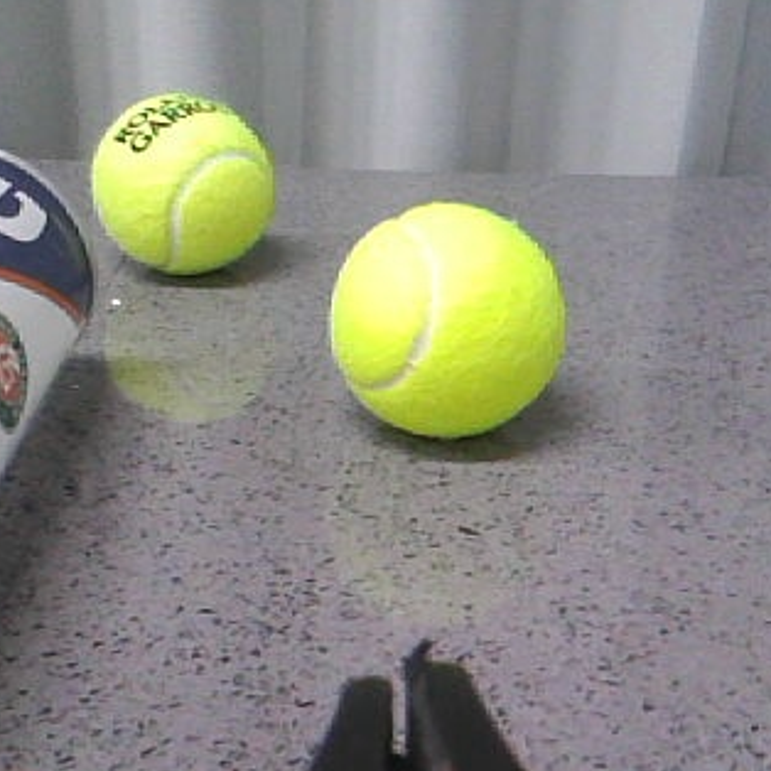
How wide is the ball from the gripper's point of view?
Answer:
0.066 metres
